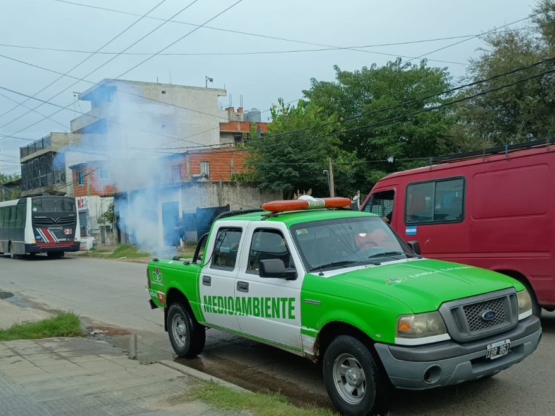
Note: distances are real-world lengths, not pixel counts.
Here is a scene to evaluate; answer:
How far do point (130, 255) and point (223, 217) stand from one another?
21248 mm

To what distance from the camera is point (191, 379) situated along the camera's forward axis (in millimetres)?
5806

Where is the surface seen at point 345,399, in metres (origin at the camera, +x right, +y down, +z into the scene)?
(0.57, 1.60, 4.70)

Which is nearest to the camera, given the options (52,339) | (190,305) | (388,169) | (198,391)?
(198,391)

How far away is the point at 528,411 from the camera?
4756 millimetres

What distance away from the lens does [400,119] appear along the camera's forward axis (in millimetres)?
37021

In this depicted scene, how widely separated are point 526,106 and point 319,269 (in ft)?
76.4

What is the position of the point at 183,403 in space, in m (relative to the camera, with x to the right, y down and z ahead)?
(-0.82, 1.71, 4.93)

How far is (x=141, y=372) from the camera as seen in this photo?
622cm

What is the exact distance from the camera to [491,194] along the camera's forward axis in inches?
321

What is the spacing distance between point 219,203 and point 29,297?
654 inches

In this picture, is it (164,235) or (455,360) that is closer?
(455,360)

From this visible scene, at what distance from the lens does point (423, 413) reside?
4.84 m

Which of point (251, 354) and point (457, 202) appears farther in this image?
point (457, 202)

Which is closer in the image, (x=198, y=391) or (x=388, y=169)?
(x=198, y=391)

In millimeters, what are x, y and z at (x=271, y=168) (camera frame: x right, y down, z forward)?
(-337, -2374, 33493)

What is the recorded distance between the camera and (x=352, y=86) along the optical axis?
1581 inches

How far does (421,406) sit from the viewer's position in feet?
16.4

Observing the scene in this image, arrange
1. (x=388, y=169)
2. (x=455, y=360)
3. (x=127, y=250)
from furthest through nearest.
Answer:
(x=388, y=169), (x=127, y=250), (x=455, y=360)

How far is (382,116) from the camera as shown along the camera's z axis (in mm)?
37370

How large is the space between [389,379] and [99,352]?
4540 millimetres

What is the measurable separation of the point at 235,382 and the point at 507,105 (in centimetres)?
2433

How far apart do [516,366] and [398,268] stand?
208 cm
